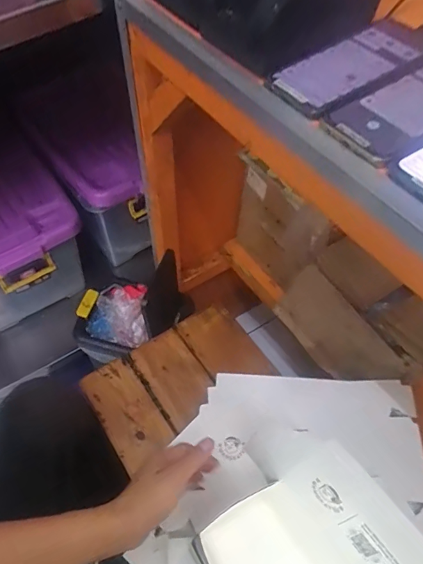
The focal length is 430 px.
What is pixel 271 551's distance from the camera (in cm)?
49.8

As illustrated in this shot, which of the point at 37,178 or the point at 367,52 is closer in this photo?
the point at 367,52

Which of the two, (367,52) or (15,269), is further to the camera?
(15,269)

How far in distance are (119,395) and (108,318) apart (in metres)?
0.314

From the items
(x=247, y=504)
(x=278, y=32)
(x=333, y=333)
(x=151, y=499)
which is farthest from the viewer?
(x=333, y=333)

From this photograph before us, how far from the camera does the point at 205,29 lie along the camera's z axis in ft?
1.713

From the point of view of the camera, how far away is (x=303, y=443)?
575 millimetres

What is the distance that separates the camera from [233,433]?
582mm

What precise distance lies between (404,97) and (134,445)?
535 mm

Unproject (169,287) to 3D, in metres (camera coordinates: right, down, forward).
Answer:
(-0.090, 0.017, 0.881)

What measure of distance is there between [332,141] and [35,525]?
1.462 feet

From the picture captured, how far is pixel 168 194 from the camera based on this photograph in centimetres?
83.4

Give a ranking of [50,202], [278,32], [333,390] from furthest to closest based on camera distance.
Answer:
[50,202], [333,390], [278,32]

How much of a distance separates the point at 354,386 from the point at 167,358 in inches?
11.43

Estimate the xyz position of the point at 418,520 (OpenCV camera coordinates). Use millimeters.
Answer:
(259, 302, 526)

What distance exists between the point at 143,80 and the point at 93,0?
0.406 ft

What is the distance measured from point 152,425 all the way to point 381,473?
0.330 metres

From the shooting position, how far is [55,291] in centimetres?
115.3

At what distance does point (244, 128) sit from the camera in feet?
1.614

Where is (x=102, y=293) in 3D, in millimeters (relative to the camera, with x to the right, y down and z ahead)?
(-248, 31, 950)

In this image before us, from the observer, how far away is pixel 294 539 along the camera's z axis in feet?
1.640

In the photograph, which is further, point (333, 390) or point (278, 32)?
point (333, 390)

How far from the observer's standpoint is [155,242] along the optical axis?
0.882 meters
